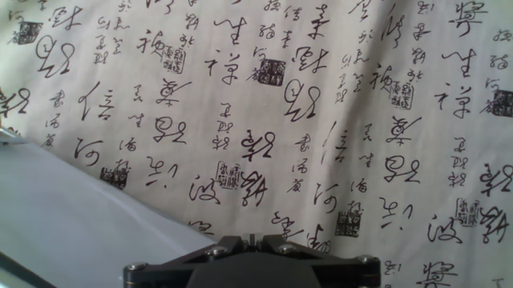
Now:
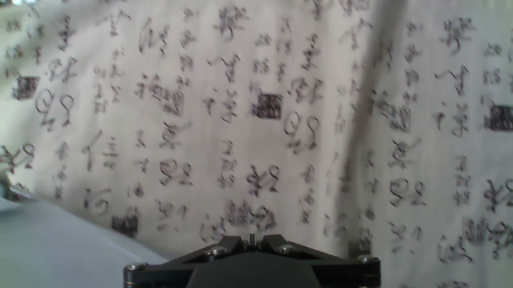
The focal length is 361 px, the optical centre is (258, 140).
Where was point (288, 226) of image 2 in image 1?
[278, 193]
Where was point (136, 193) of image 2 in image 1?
[128, 147]
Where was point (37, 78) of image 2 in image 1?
[40, 24]
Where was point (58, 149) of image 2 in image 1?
[54, 96]
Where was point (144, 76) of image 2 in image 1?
[148, 31]
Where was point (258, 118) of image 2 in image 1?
[259, 83]
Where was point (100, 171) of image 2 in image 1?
[94, 122]
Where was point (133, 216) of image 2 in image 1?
[123, 169]
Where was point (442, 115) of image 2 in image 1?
[445, 95]
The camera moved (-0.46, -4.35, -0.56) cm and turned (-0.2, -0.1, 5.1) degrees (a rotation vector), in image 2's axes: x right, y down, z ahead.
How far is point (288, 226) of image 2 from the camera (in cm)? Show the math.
In image 1: (278, 193)
Lens distortion: small
Corrected for the turn = (278, 193) rotated by (0.2, 0.1, -5.1) degrees = (283, 190)
Shift in y = 190 − 226 = -36 px
Pixels from centre = 190 − 140 = 50 px
Depth = (focal length × move down − pixels from centre × move ahead) ÷ shift = (361 × (-4.35) − 50 × (-0.56)) ÷ (-36) = (-1570.35 − (-28)) ÷ (-36) = -1542.35 ÷ (-36) = 42.8 cm
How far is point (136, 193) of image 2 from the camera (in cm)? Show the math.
In image 1: (128, 147)
Lens distortion: small
Corrected for the turn = (128, 147) rotated by (0.2, 0.1, -5.1) degrees = (130, 157)
Shift in y = 157 − 193 = -36 px
Pixels from centre = 157 − 140 = 17 px
Depth = (focal length × move down − pixels from centre × move ahead) ÷ shift = (361 × (-4.35) − 17 × (-0.56)) ÷ (-36) = (-1570.35 − (-9.52)) ÷ (-36) = -1560.83 ÷ (-36) = 43.4 cm
